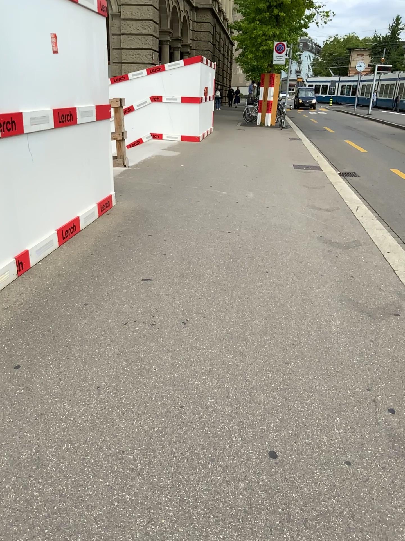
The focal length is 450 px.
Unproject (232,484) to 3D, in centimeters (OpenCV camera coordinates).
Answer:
(11, 80, 167)

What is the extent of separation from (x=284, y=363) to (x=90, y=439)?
1.10 meters

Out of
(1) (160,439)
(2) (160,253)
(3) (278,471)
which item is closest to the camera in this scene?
(3) (278,471)

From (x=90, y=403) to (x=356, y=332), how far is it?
1672mm

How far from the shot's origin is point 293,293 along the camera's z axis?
326cm

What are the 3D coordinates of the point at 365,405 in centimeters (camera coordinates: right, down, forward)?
(77, 65, 214)

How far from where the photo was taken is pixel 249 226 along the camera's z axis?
4754 millimetres

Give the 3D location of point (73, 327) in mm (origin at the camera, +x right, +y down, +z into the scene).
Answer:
(-761, 344, 2639)

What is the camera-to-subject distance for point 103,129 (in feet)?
15.9

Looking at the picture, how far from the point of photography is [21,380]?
2166 millimetres

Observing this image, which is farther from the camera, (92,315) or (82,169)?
(82,169)

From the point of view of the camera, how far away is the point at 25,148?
3.26 m

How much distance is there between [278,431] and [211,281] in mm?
1576

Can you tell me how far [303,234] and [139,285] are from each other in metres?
2.06

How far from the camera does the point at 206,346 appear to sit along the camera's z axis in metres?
2.55

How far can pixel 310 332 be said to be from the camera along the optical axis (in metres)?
2.77

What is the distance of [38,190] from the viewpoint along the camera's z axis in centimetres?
349

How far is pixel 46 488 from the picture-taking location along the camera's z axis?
63.3 inches

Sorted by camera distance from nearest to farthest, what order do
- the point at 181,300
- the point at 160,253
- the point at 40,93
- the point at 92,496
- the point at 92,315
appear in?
the point at 92,496, the point at 92,315, the point at 181,300, the point at 40,93, the point at 160,253

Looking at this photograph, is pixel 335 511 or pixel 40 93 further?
pixel 40 93

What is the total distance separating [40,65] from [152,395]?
8.65ft

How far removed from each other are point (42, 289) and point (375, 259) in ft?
9.31
